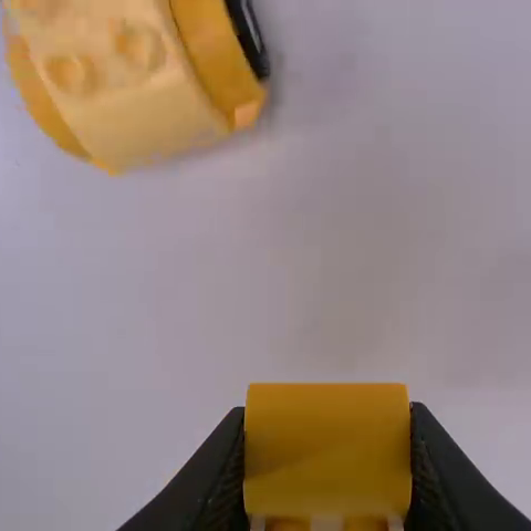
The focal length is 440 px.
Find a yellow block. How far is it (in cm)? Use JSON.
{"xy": [326, 447], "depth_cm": 8.2}
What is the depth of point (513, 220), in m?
0.148
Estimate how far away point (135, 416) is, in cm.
18.3
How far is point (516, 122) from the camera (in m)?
0.136
